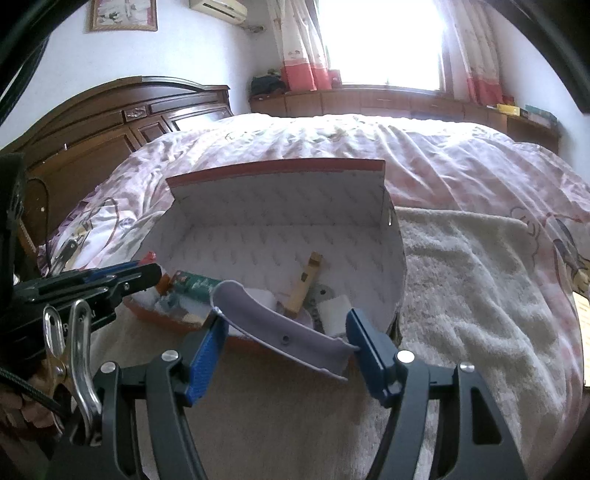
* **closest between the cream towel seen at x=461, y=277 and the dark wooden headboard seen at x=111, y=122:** the cream towel
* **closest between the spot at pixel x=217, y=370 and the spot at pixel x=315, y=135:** the spot at pixel x=217, y=370
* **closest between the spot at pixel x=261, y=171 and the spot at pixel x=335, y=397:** the spot at pixel x=335, y=397
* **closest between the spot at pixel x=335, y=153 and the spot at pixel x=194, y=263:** the spot at pixel x=194, y=263
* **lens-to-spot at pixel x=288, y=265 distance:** 9.3 inches
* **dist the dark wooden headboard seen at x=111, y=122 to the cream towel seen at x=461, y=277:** 55.8 inches
